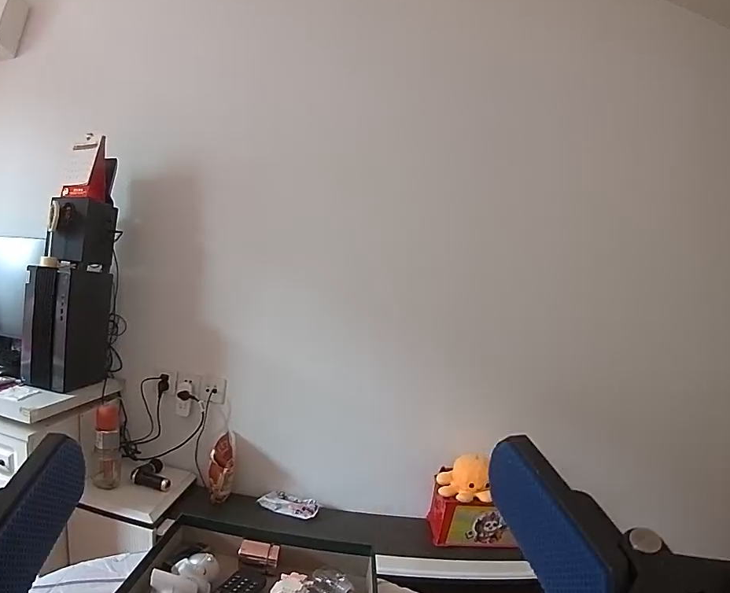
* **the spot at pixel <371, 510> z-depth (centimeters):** 151.0
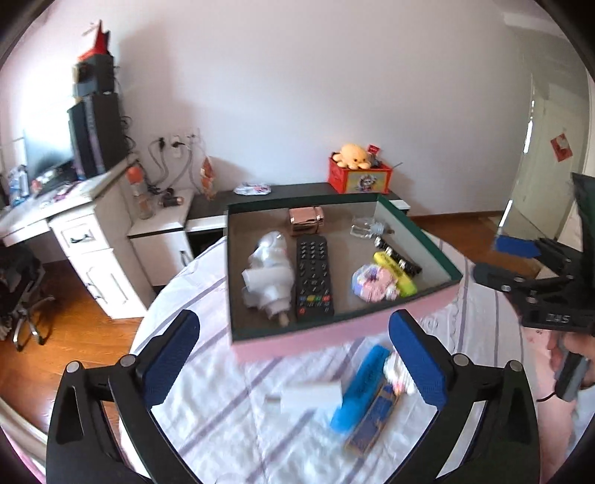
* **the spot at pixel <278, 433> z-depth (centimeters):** 15.1
